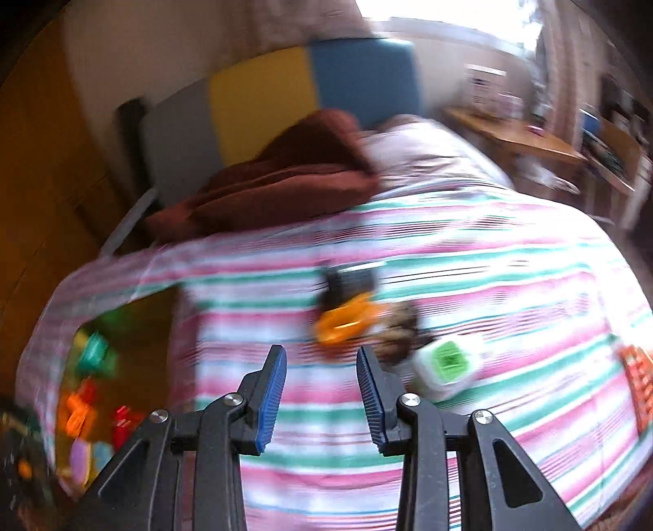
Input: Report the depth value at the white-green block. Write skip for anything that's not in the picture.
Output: 185 mm.
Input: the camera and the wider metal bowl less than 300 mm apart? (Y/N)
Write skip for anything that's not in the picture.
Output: skip
